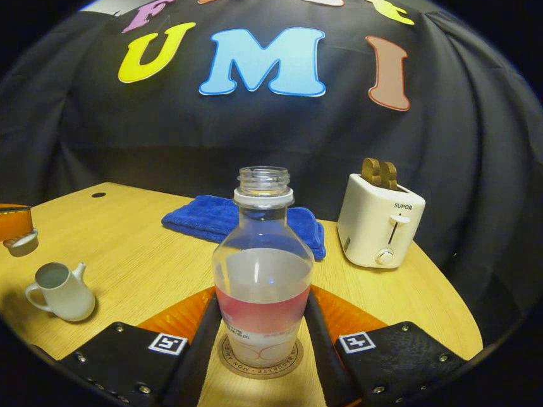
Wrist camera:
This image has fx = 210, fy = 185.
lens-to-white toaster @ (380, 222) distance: 28.6 cm
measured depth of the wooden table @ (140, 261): 26.8 cm
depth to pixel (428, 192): 44.4 cm
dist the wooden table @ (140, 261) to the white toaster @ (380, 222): 38.9 cm
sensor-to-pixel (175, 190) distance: 56.6 cm
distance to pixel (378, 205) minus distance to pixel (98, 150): -25.8 cm
